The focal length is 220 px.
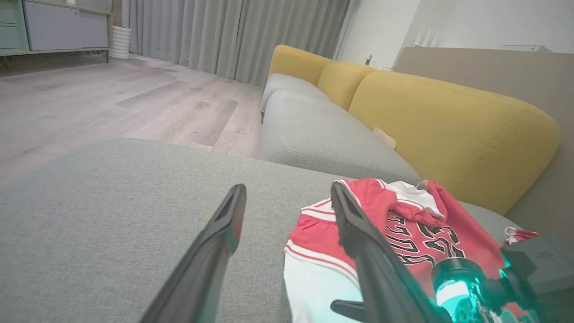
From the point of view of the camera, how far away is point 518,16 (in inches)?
43.80

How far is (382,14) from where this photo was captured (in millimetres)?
2129

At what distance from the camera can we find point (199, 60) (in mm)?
3389

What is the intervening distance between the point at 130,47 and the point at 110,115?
2798 mm

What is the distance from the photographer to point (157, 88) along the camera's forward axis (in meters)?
2.017

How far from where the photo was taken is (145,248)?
0.728 ft

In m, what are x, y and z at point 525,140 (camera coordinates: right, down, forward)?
(0.729, -0.093, 0.632)

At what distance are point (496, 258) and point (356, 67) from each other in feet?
5.963

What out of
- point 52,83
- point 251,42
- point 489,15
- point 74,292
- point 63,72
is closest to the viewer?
point 74,292

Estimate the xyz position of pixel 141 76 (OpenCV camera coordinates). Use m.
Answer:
(-1.516, -0.997, 2.248)

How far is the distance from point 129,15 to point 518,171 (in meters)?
4.445

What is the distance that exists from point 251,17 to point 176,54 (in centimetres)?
129.2

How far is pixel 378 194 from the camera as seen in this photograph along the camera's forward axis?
1.309ft

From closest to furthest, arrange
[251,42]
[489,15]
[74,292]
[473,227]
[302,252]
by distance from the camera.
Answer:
[74,292], [302,252], [473,227], [489,15], [251,42]

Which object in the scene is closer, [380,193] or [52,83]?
[380,193]

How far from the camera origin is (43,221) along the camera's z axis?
0.718 feet

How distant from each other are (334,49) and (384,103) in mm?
2757

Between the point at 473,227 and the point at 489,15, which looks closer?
the point at 473,227

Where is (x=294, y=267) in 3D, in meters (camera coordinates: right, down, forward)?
(0.009, 0.106, 0.241)

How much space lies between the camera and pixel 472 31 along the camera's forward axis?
1.397 metres

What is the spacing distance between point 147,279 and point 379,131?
123.2 centimetres

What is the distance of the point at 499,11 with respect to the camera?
4.024 ft

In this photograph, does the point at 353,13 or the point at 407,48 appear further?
the point at 353,13
